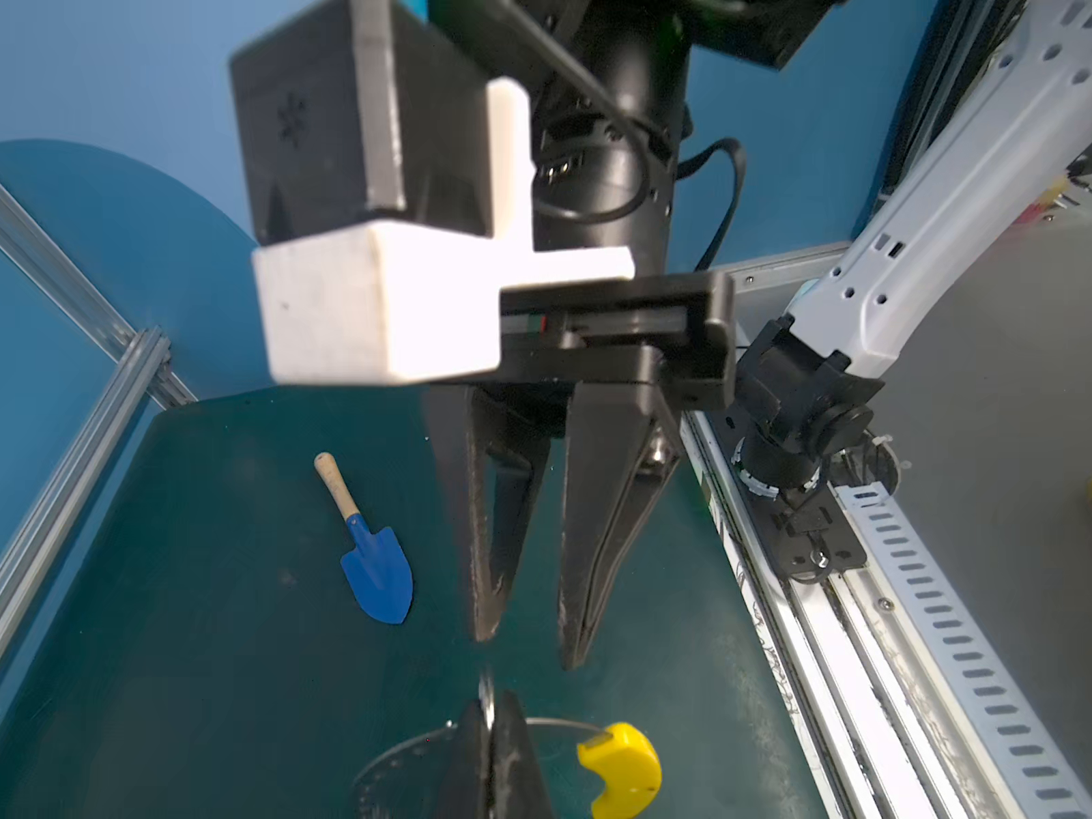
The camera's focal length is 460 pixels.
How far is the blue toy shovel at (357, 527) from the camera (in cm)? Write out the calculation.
True size ~ 19.8 cm
Opposite edges: (324, 452), (400, 621)
Size in pixels = sqrt((400 - 324)**2 + (621 - 452)**2) = 185 px
Distance from the camera = focal length * true size / size in pixels = 460 * 19.8 / 185 = 49.2 cm
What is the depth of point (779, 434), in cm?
35.9
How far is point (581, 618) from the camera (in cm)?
13.1
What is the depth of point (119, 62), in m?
0.431
